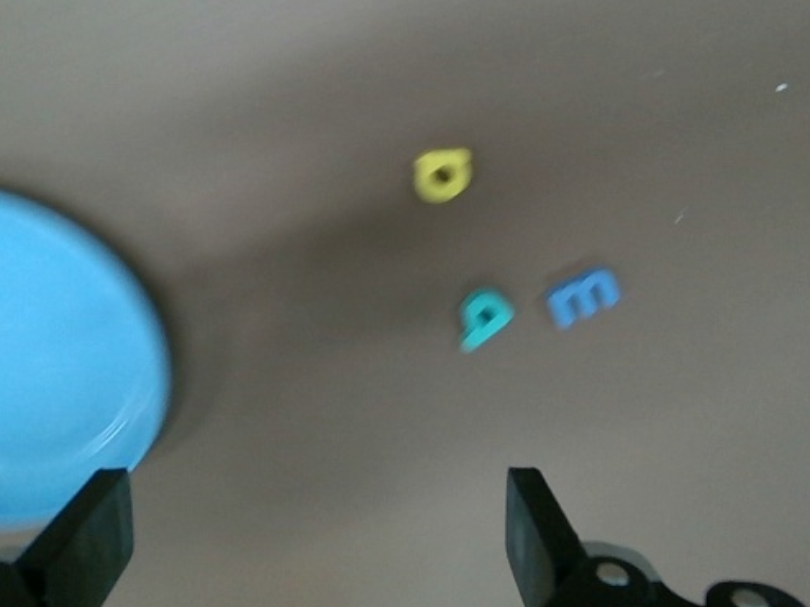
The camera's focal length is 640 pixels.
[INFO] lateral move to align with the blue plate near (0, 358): left 18cm
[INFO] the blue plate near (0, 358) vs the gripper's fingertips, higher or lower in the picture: higher
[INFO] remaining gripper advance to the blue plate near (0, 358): 17cm
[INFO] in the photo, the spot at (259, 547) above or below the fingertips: below
